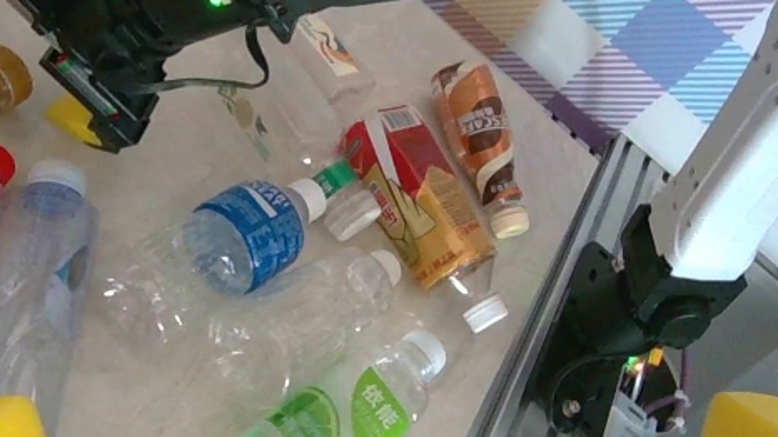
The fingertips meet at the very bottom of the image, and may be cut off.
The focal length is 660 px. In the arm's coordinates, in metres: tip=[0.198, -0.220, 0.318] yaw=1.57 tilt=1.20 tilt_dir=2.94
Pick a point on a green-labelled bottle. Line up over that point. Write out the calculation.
Green-labelled bottle: at (343, 421)
Spot straight below the gripper: below the image
Offset right in the image ≈ 0.109 m
Offset up in the image ≈ 0.098 m
Image right, in the arm's axes = (cos(yaw), sin(yaw)) = (cos(1.57), sin(1.57)) = (0.001, 1.000)
Image up, in the arm's axes = (-sin(yaw), cos(yaw)) = (-1.000, 0.001)
Move = offset right · image right + offset up · image up = 0.109 · (0.001, 1.000) + 0.098 · (-1.000, 0.001) = (-0.098, 0.109) m
New position = tip + move = (0.198, -0.220) + (-0.098, 0.109) = (0.100, -0.111) m
Length of the move = √((-0.098)² + 0.109²) = 0.147 m
Lined up to begin with (within 0.02 m)? 0.147 ≥ 0.02, so no
